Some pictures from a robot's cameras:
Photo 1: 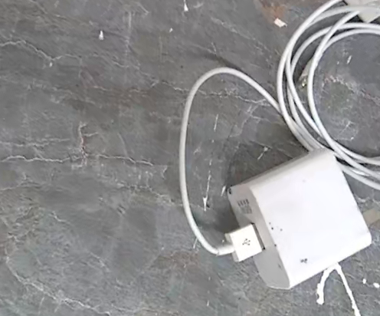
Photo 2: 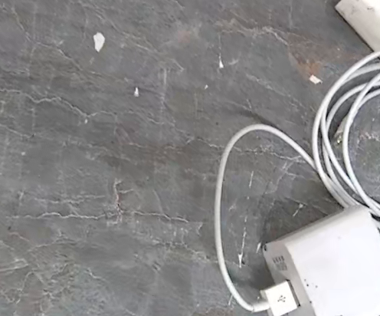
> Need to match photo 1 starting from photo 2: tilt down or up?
Down
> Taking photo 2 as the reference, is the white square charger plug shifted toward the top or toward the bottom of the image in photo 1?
Toward the top
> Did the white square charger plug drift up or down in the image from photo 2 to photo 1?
Up
